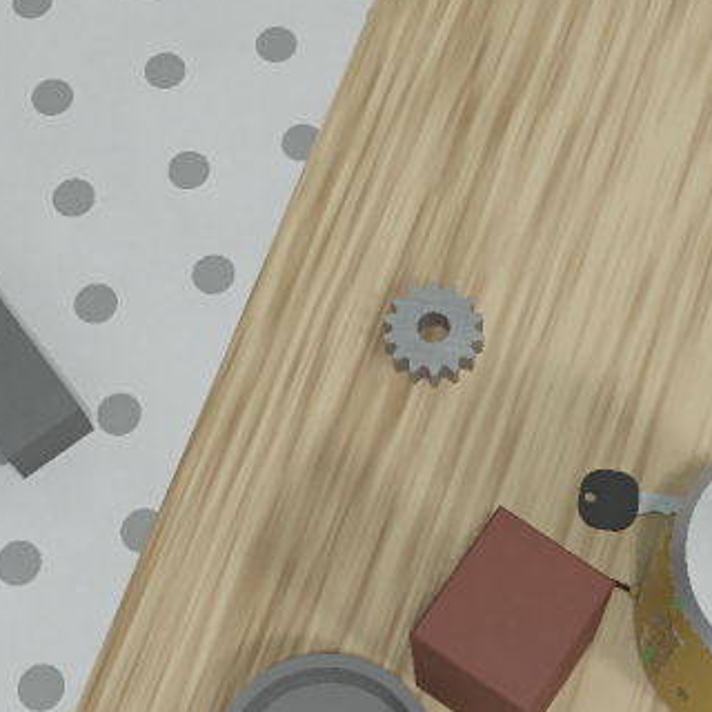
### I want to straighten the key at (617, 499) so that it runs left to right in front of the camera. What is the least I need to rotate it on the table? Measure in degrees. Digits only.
9

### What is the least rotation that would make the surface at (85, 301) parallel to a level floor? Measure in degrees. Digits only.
0

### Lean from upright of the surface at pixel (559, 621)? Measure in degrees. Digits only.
90

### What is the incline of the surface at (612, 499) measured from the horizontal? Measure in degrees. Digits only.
0

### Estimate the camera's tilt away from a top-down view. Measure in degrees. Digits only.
20

